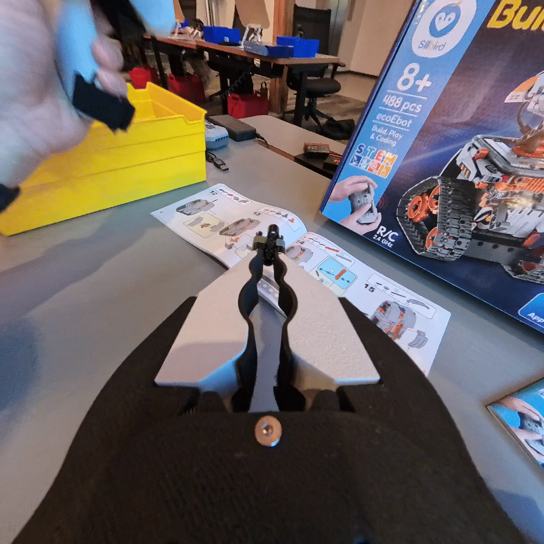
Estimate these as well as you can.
Is the open instruction booklet at (338, 265) nearer than 200 mm to the camera or not? Format: JSON
=> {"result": false}
Let me know the depth of the point at (495, 462). Use mm. Format: JSON
=> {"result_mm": 155}
Distance between the grey table at (118, 294) and the open instruction booklet at (338, 265) please
Use mm. Format: JSON
=> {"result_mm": 237}
how far apart the large blue toy box at (456, 147) and the yellow bin at (132, 165)
Use mm. Format: JSON
=> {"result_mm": 367}
As seen in the photo, which lies farther from the camera: the grey table at (118, 294) or the yellow bin at (132, 165)? Format: JSON
=> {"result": "yellow bin"}
Give the depth of the point at (389, 61) relative to the camera. Use mm. Format: JSON
=> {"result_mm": 231}
